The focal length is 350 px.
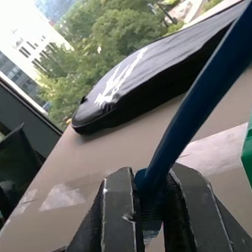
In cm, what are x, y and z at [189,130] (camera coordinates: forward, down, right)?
(7.1, 0.1, 1.3)

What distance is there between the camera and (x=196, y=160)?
359mm

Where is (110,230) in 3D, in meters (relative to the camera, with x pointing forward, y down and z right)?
(0.067, 0.020, -0.003)

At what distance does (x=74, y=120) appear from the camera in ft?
2.551

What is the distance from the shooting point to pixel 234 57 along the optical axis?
63 mm

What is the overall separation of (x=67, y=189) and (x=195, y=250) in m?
0.537

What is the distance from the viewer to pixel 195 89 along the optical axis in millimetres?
68

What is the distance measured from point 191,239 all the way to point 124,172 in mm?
26

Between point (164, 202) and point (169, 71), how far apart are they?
48.4 cm

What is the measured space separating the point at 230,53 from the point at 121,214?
37 millimetres

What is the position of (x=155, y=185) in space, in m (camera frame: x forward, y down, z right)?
(0.082, 0.014, 0.007)

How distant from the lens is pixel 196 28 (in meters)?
0.609

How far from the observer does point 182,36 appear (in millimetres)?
631

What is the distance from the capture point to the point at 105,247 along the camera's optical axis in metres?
0.063

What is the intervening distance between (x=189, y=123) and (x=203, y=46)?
46.6cm

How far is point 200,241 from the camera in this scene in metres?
0.066

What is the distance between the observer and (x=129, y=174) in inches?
3.43

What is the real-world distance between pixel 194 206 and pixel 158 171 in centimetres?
1.1
